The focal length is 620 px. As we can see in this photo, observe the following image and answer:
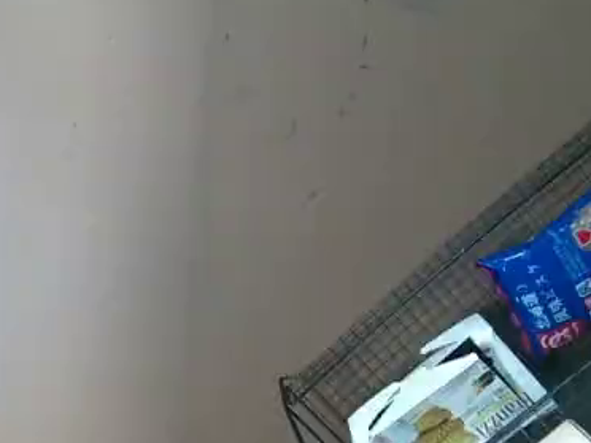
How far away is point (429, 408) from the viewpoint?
533 mm

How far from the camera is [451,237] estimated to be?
0.582m

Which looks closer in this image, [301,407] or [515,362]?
[515,362]

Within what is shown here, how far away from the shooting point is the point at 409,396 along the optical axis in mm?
542

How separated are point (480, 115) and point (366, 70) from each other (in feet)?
0.352

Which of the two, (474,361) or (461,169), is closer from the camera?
(474,361)

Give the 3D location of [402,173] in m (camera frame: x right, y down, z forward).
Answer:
(0.093, -0.041, 0.573)

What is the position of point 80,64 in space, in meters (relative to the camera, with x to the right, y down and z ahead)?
(-0.190, -0.139, 0.538)

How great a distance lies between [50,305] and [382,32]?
388 mm

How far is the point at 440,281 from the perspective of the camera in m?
0.585

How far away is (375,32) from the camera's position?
21.96 inches

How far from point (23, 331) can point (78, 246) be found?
10.2cm

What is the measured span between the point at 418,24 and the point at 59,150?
332mm

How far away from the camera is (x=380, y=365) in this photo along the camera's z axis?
0.589 m

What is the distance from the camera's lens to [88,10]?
534mm

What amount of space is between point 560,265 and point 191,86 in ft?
1.135

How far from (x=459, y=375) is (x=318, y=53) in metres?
0.301

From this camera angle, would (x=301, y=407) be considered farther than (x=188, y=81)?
Yes

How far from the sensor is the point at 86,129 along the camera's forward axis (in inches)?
21.43

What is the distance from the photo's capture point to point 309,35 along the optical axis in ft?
1.815

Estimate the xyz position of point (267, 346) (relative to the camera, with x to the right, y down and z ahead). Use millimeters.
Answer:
(-27, 120, 580)
